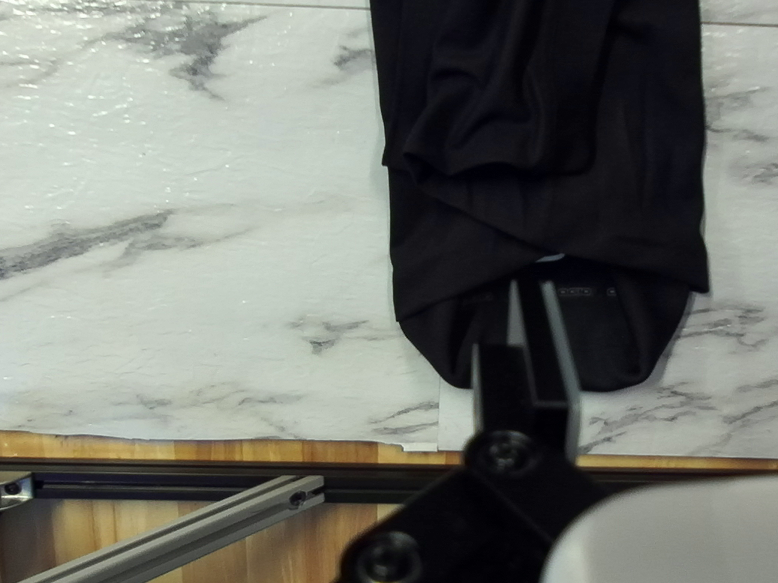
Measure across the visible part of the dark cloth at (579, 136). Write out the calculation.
Physical size ≈ 18.6 cm
Opposite edges: (386, 144), (703, 131)
Apparent size = sqrt((703 - 386)^2 + (144 - 131)^2) = 317 px
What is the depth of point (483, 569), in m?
0.10
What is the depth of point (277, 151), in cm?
47.3
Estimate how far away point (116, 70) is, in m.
0.46
